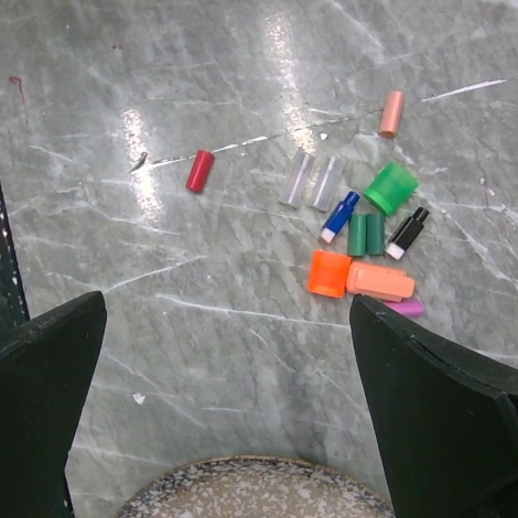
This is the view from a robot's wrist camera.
Taken left-right from the claw, the speckled plate at pixel [250, 487] is located 13 millimetres to the right.
Along the camera's viewing axis, the speckled plate at pixel [250, 487] is 319 millimetres out.
